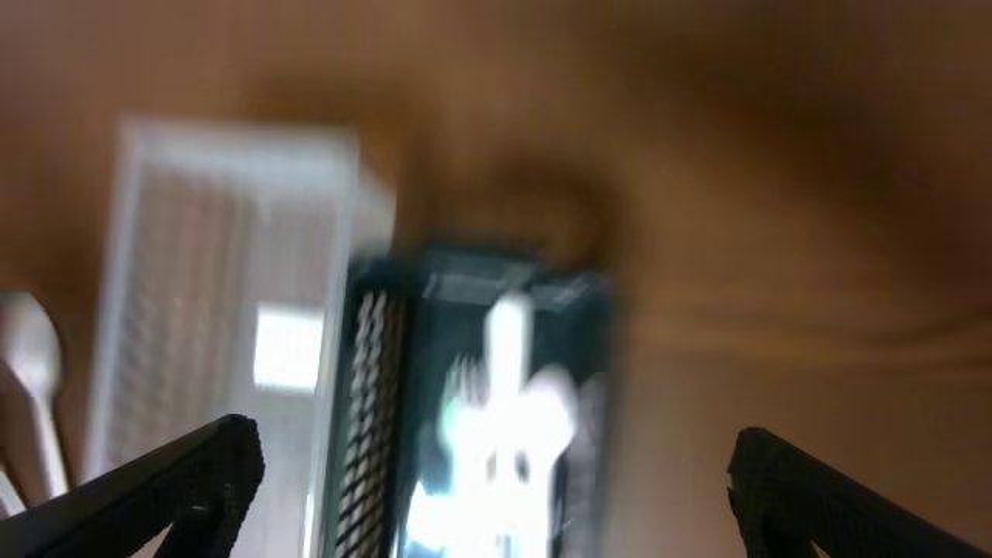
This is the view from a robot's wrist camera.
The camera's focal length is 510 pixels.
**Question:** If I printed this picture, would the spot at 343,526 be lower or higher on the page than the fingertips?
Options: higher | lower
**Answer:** lower

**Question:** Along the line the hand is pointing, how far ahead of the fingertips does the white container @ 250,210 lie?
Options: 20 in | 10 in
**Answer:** 10 in

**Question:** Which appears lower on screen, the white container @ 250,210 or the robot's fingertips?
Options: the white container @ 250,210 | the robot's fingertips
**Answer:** the robot's fingertips

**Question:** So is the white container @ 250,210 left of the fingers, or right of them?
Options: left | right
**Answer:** left

